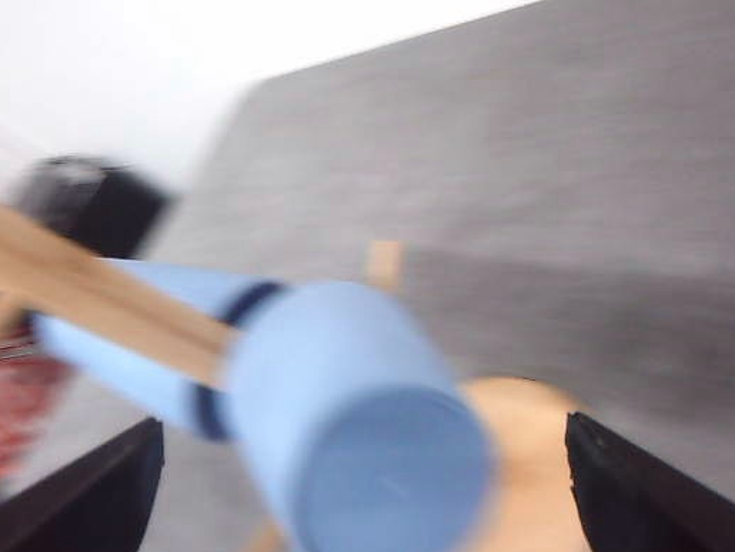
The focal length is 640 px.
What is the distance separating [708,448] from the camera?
1.125ft

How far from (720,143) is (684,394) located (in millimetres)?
173

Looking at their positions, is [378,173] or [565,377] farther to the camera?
[378,173]

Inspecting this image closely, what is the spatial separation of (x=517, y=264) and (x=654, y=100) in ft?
0.508

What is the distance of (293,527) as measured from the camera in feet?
0.517

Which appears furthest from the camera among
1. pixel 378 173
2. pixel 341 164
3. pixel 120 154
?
pixel 120 154

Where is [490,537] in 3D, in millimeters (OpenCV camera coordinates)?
(73, 155, 383)

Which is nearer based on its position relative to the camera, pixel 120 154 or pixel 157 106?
pixel 157 106

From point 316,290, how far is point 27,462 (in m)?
0.793

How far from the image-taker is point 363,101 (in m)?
0.758

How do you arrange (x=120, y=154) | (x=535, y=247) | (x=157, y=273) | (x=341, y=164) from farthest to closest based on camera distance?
(x=120, y=154) > (x=341, y=164) > (x=535, y=247) > (x=157, y=273)

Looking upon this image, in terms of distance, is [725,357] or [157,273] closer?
[157,273]

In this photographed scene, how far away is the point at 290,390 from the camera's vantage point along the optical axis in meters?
0.181

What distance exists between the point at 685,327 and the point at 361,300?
0.248 m

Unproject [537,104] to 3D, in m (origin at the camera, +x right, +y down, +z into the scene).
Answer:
(0.146, -0.147, 0.557)

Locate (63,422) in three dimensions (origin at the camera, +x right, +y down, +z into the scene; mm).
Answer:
(-401, 194, 853)

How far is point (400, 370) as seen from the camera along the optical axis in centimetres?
16.6

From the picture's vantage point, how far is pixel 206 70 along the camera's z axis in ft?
3.415

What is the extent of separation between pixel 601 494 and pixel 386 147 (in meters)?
0.596

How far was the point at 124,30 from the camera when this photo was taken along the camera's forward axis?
104.2cm

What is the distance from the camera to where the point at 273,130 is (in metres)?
0.878

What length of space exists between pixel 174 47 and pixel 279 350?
940 millimetres

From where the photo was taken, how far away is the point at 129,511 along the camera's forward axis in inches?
4.24
